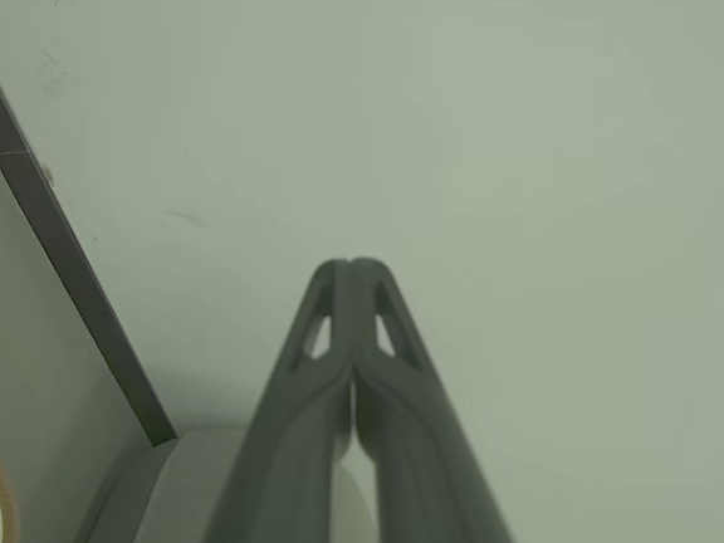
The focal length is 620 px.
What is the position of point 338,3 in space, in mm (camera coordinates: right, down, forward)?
(-19, -219, 486)

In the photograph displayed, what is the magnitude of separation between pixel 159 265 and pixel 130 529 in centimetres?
27.7

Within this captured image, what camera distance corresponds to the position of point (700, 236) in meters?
0.544

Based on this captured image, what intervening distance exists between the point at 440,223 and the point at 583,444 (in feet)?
1.060

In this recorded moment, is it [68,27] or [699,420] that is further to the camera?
[699,420]

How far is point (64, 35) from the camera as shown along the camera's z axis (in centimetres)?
54.5

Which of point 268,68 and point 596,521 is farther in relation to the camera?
point 596,521

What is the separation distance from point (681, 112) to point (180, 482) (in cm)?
62.3

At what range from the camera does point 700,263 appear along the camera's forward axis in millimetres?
559

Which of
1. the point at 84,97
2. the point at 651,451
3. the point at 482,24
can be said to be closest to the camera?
the point at 482,24

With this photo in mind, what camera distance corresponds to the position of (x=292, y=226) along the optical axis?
0.632 metres

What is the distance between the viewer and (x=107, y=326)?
2.588 feet

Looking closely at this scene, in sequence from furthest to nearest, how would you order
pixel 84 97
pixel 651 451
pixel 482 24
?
1. pixel 651 451
2. pixel 84 97
3. pixel 482 24

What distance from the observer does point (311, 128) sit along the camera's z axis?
56.2cm

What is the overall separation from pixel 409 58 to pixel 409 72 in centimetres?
1.2

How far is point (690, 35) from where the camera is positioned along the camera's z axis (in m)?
0.449

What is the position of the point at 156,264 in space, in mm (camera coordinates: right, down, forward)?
(-234, -8, 709)

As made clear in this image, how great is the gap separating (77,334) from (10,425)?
0.150 meters

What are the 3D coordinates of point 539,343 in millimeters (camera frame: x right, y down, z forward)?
(180, 73, 647)

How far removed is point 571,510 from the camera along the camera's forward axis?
0.794 m

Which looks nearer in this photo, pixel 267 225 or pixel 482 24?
pixel 482 24

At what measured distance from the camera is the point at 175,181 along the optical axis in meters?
0.635

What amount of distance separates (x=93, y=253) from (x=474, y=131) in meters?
0.461
